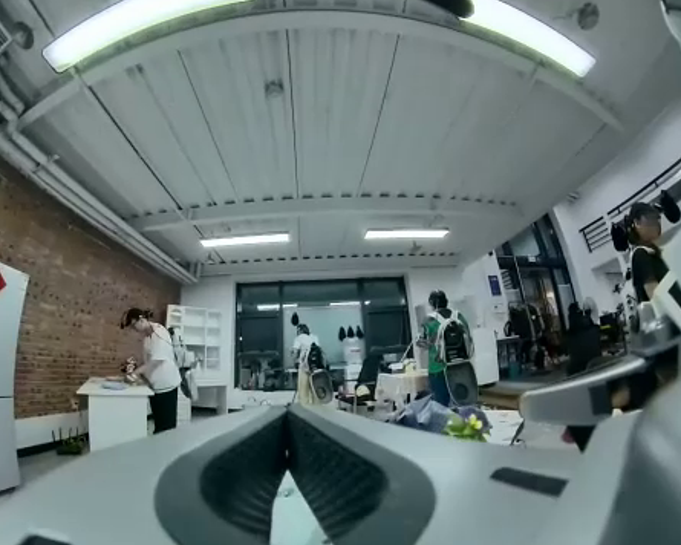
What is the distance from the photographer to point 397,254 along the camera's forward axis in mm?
4734

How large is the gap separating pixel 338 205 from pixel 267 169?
948 millimetres

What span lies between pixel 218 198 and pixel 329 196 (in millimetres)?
1363

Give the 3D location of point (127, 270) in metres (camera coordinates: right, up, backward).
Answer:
(-2.897, 0.098, -2.352)

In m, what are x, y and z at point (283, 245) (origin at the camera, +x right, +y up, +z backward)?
(-0.952, 0.470, -3.870)

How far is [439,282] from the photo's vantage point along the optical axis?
4.912 meters

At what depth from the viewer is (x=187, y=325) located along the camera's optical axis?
3.140m

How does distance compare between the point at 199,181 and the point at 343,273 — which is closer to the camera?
the point at 199,181

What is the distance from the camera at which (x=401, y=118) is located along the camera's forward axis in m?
1.904

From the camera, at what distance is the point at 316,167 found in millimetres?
2351

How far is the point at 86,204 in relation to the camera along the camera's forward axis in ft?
4.643

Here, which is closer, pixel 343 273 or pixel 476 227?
pixel 476 227

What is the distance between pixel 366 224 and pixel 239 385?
361.7 cm

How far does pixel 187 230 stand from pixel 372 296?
363.6 centimetres

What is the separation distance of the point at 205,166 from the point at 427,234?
9.342 feet

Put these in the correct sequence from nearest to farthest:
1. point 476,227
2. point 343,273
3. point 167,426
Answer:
point 167,426, point 476,227, point 343,273

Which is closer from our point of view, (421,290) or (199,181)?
(199,181)

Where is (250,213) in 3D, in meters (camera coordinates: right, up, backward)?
(-1.046, 0.724, -2.580)

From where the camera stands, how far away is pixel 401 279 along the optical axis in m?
5.054

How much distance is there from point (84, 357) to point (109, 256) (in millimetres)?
1315

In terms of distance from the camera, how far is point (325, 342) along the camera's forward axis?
14.183 ft

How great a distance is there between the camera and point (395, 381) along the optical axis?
8.707ft

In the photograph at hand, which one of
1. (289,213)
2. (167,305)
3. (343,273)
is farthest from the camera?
(343,273)
